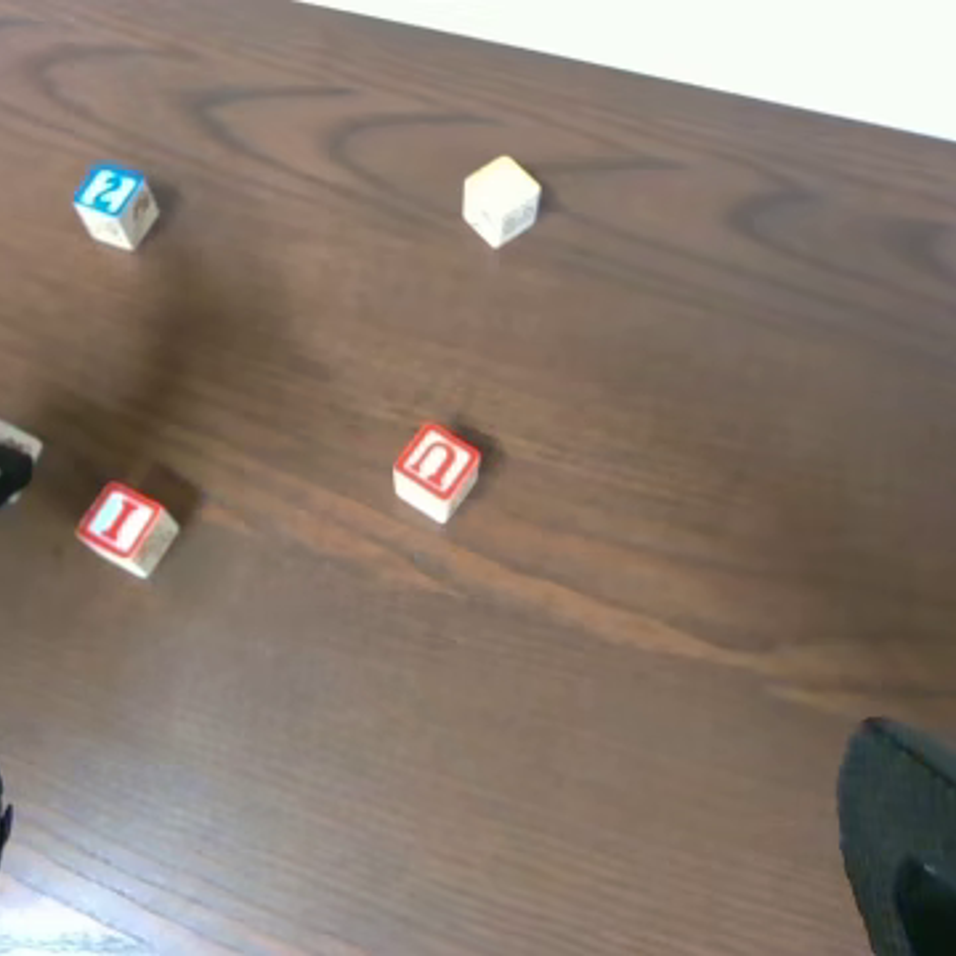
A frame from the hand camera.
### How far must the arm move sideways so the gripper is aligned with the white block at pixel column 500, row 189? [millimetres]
Right: 47 mm.

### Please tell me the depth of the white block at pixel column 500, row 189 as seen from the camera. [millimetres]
460 mm.

